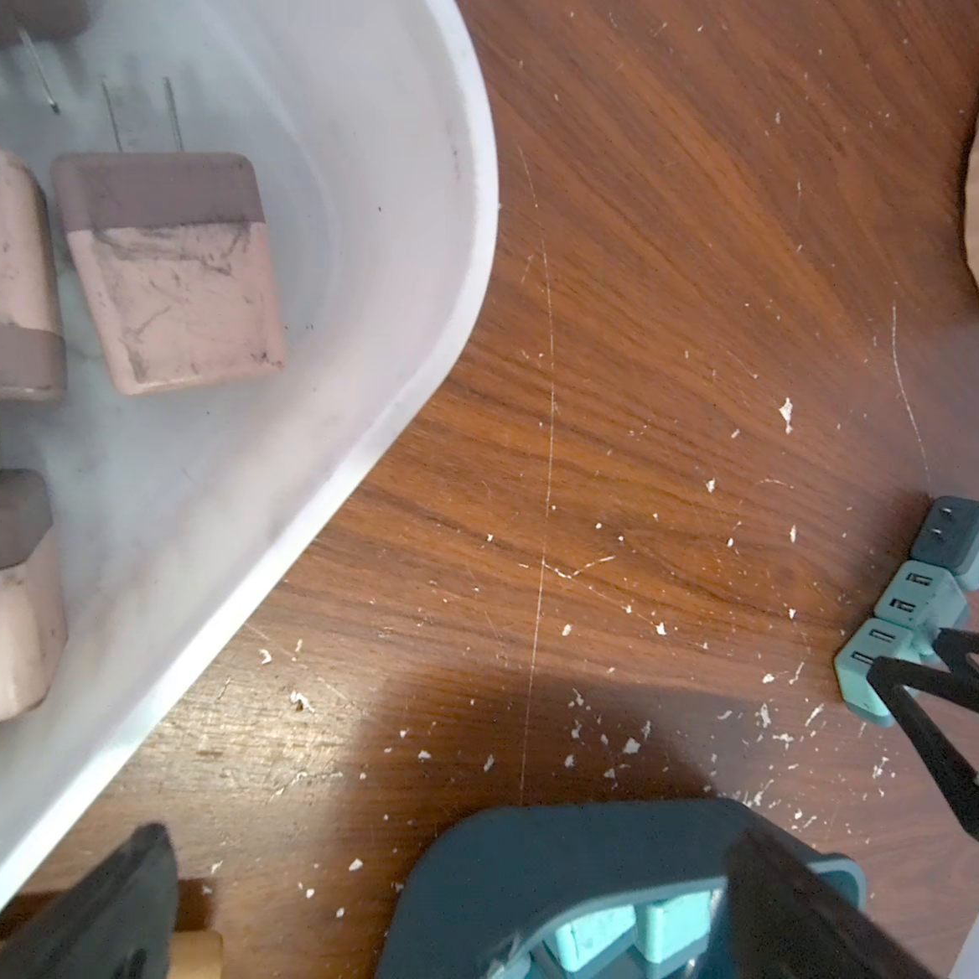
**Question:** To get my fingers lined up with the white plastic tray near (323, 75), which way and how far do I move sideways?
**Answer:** 29 millimeters left

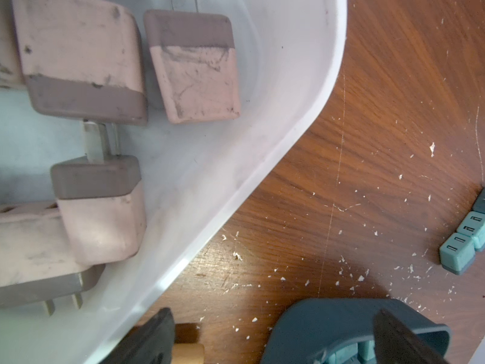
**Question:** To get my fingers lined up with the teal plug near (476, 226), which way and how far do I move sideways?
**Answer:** 302 millimeters right

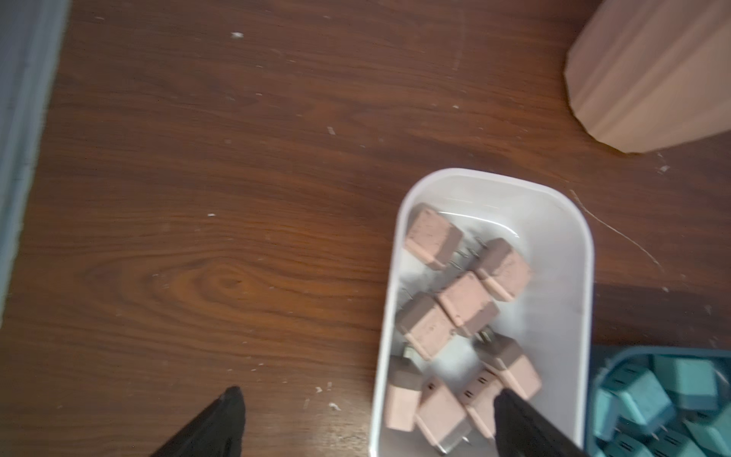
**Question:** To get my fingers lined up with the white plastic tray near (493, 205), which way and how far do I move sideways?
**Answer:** 129 millimeters right

